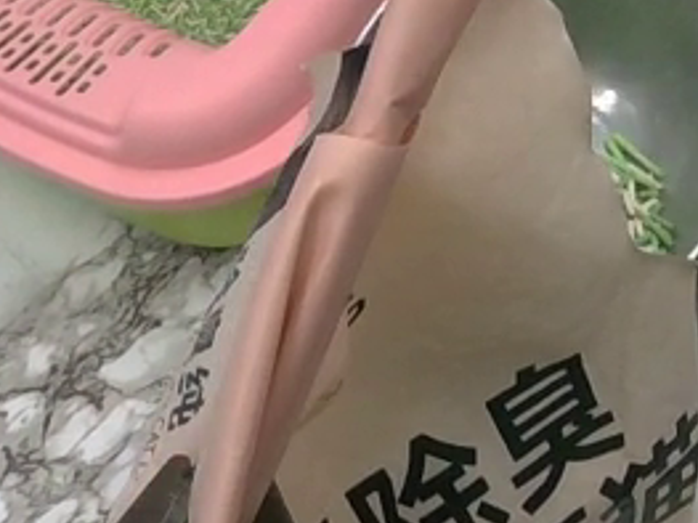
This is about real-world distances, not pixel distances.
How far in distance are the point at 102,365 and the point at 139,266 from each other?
1.88 inches

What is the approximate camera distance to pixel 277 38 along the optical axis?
0.358 m

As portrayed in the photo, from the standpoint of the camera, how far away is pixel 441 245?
0.500 feet

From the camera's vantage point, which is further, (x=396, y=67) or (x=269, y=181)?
(x=269, y=181)

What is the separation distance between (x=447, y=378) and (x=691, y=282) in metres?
0.051

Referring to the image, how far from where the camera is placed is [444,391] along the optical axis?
163 millimetres

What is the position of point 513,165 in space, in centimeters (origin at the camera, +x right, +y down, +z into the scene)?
(2.4, -1.4, 15.6)

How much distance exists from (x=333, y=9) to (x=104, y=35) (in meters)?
0.094

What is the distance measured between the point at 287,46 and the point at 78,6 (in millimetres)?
103

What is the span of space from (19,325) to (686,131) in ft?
0.988

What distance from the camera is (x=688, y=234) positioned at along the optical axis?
22.0 centimetres

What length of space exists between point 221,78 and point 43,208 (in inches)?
5.98

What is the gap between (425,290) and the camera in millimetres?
154

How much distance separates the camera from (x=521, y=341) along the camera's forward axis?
0.168 m

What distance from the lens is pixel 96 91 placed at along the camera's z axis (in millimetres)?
372

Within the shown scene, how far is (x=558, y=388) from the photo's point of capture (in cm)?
17.6

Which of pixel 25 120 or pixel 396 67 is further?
pixel 25 120

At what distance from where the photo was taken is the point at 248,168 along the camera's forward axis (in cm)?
35.8

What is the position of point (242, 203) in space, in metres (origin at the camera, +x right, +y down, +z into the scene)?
(-0.039, -0.021, 0.382)

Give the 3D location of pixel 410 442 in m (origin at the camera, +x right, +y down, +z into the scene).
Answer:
(0.009, 0.028, 0.162)
